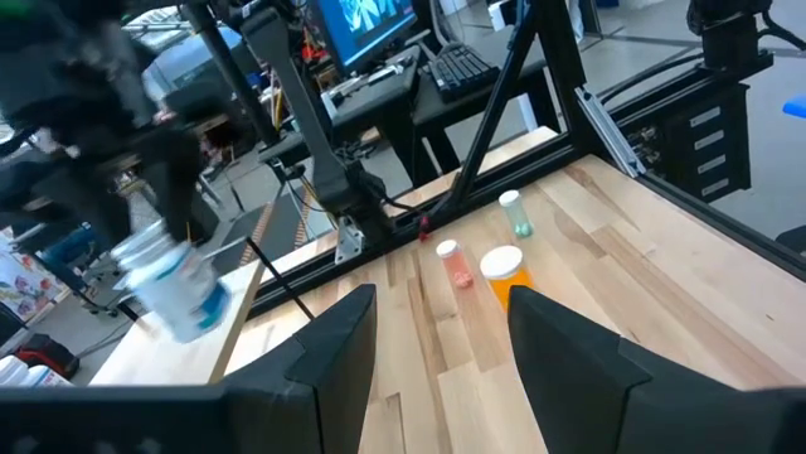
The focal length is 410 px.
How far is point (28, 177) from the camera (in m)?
0.285
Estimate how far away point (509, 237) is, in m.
0.552
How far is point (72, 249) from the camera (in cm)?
351.5
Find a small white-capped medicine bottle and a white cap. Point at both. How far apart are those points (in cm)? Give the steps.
Small white-capped medicine bottle: pixel (171, 279), depth ≈ 27.6 cm
White cap: pixel (501, 260), depth ≈ 41.7 cm
Difference in the image plane ≈ 25.7 cm
Depth difference = 41.7 − 27.6 = 14.1 cm
Distance = √(difference in the image plane² + depth difference²) = √(25.7² + 14.1²) = 29.3 cm
